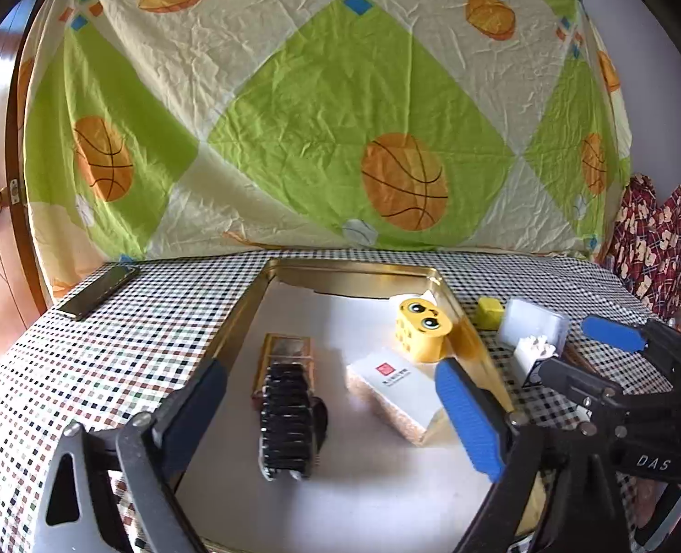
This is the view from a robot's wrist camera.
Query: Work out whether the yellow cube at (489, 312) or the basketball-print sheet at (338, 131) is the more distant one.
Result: basketball-print sheet
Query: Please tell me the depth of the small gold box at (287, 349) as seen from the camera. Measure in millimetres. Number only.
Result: 218
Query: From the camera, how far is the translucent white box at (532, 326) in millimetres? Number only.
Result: 238
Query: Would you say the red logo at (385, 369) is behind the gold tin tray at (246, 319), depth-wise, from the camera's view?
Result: No
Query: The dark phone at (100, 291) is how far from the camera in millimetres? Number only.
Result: 308
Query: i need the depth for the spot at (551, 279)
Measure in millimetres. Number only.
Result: 422
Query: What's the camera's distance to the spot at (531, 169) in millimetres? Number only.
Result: 433
